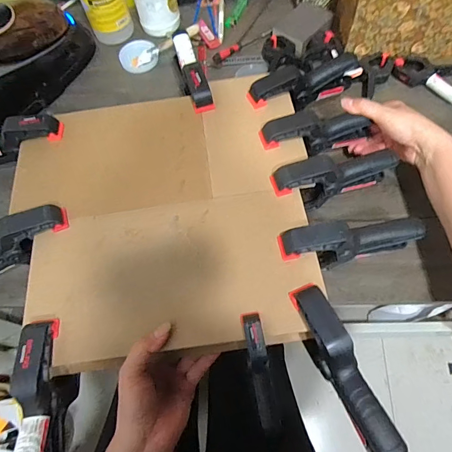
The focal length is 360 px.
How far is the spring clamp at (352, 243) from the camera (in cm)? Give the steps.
Endpoints: (283, 253), (424, 225)
Actual size ≈ 16.7 cm
Size in pixels = sqrt((424 - 283)^2 + (253 - 225)^2) = 144 px
Depth = focal length * actual size / size in pixels = 360 * 16.7 / 144 = 41.8 cm
